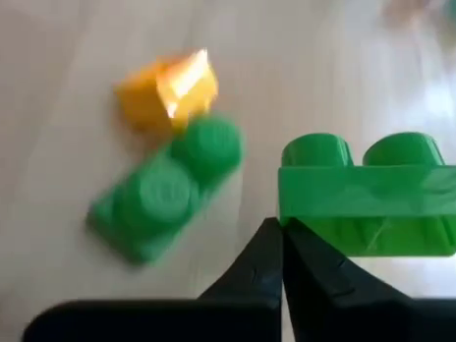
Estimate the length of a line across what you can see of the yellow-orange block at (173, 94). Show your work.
Physical span ≈ 4.5 cm
Edge pixels: (122, 111), (216, 80)
Apparent span = √((216 - 122)² + (111 - 80)²) = 99 px
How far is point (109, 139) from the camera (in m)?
0.147
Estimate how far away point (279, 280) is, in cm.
6.4
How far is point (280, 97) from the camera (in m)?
0.214
